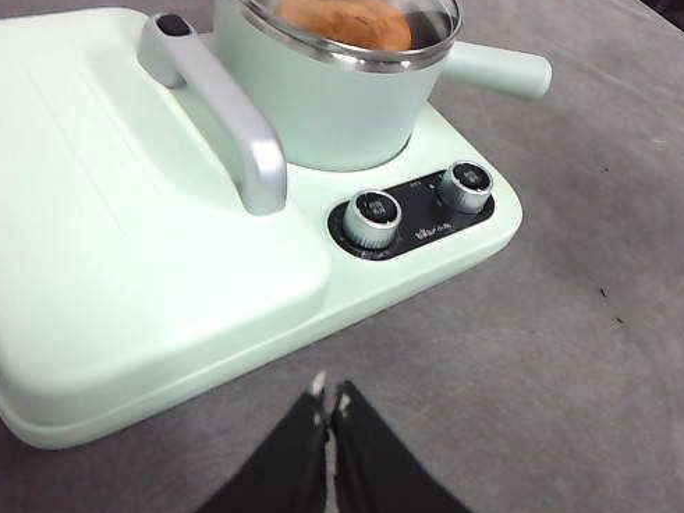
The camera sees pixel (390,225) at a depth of 37.4 cm.
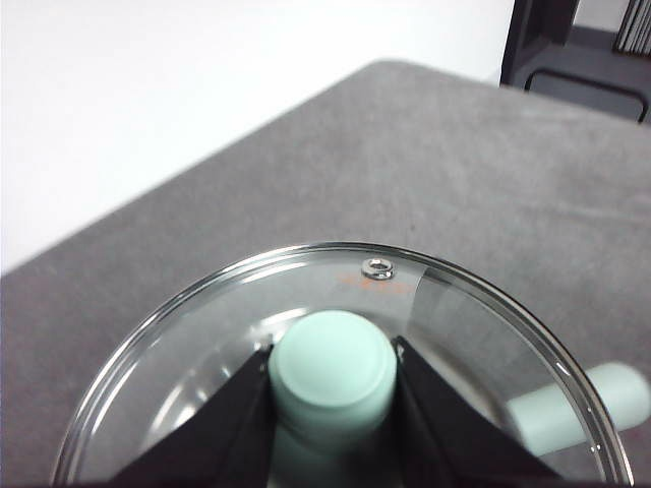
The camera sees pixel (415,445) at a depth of 8.4 cm.
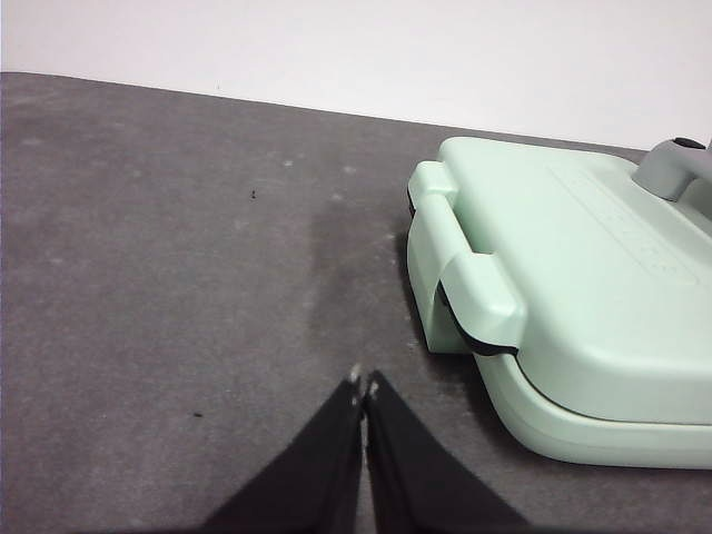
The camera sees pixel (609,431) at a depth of 20.9 cm.
